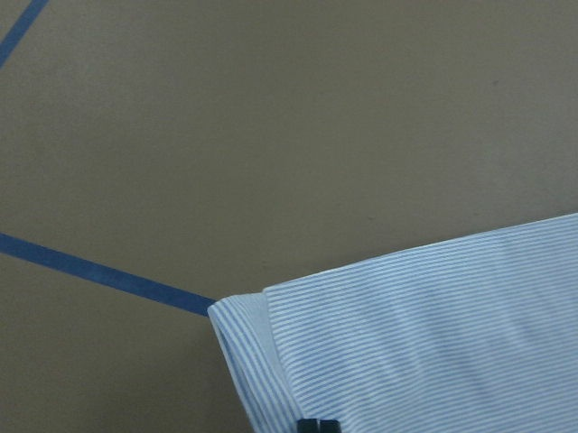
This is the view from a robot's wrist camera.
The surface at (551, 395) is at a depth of 22.1 cm.
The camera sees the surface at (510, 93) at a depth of 29.7 cm.
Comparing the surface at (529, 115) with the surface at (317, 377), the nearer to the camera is the surface at (317, 377).
